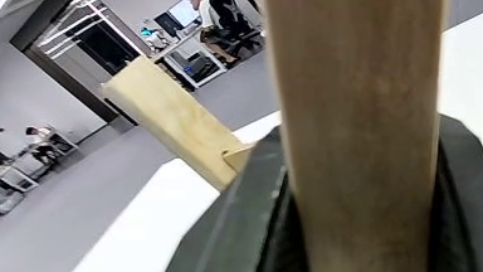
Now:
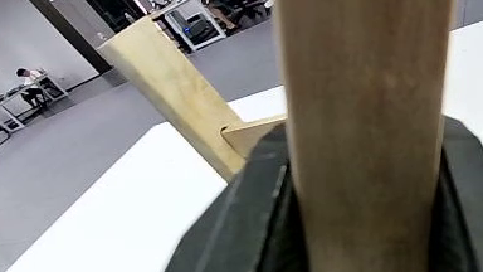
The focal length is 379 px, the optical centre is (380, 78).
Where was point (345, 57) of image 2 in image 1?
moved
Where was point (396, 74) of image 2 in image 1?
moved
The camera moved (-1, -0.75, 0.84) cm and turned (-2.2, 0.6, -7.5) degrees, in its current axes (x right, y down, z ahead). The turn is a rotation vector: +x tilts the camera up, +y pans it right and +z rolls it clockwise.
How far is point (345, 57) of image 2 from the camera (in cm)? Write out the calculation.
In image 1: it moved, so can't triangulate
Depth ≈ 5.6 cm
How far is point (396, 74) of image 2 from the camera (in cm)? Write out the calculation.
In image 1: it moved, so can't triangulate
Depth ≈ 5.7 cm
